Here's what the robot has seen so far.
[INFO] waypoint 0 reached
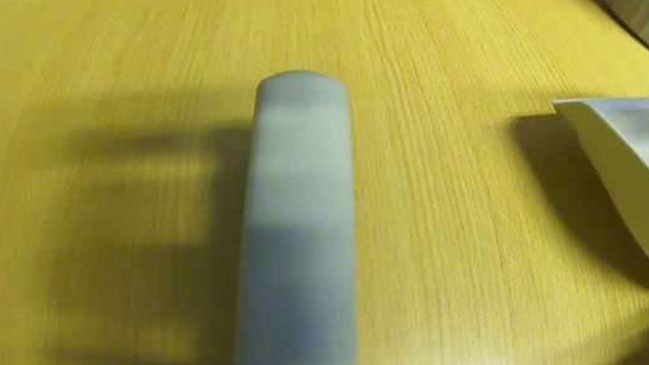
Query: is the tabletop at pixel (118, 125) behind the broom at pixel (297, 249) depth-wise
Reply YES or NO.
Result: YES
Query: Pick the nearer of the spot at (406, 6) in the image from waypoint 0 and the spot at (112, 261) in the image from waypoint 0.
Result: The spot at (112, 261) in the image from waypoint 0 is closer.
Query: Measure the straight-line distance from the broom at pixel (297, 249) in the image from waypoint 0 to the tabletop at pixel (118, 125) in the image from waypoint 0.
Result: Roughly 16.3 cm in a straight line.
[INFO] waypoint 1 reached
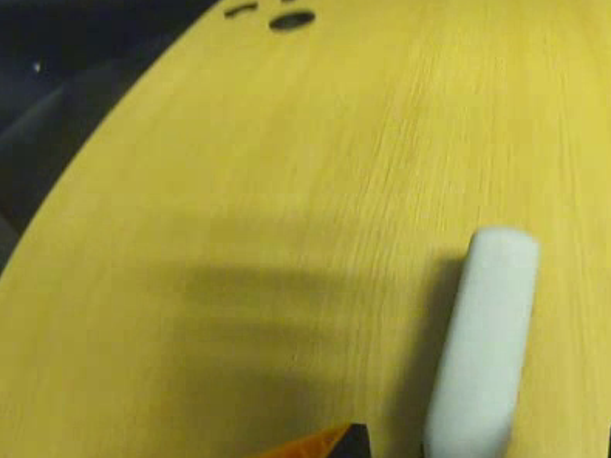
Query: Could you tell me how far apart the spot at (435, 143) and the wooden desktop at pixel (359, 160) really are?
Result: Approximately 6.3 cm.
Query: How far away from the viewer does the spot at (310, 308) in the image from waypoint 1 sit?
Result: Approximately 31.0 cm.
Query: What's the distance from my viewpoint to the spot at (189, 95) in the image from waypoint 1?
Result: Looks like 51.1 cm.
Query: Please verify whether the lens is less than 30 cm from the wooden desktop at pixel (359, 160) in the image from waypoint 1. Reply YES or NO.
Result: NO
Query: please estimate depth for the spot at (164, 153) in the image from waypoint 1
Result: Close to 45.1 cm.
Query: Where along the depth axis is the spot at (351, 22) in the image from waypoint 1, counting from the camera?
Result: 54.9 cm.
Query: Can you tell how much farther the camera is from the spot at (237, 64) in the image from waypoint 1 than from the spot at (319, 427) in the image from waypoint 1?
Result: I'd say 27.7 cm.
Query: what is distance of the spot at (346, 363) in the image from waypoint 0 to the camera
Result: The spot at (346, 363) in the image from waypoint 0 sits about 10.1 cm away.
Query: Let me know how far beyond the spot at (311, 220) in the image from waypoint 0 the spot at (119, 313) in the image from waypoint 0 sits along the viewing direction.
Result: It's 3.7 cm farther away.
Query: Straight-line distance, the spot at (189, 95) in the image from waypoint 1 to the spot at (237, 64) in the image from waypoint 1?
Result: Looks like 7.0 cm.
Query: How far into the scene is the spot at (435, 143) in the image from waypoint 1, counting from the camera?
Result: The camera is 38.2 cm from the spot at (435, 143) in the image from waypoint 1.
